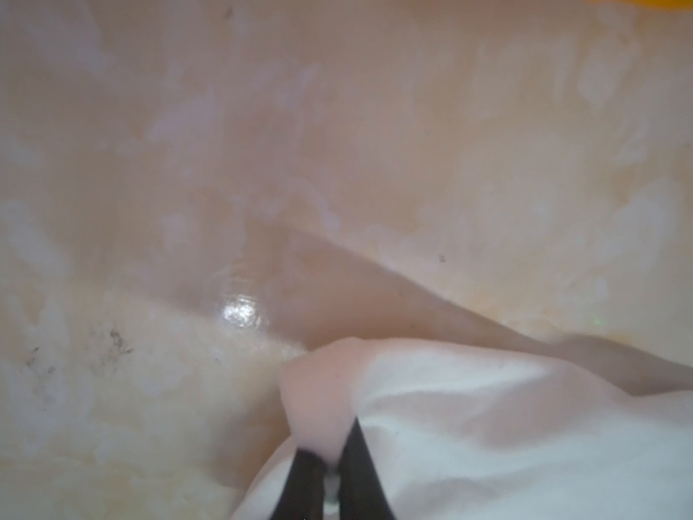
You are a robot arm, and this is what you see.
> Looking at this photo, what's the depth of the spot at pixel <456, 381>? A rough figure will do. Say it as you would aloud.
twelve centimetres
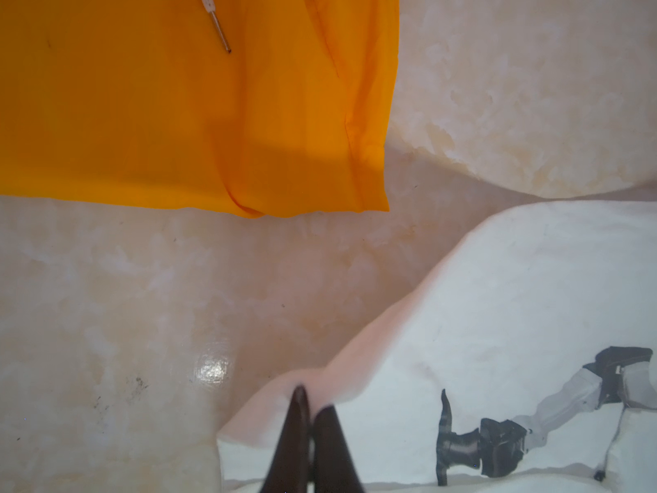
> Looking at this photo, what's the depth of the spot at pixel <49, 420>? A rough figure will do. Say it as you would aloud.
nineteen centimetres
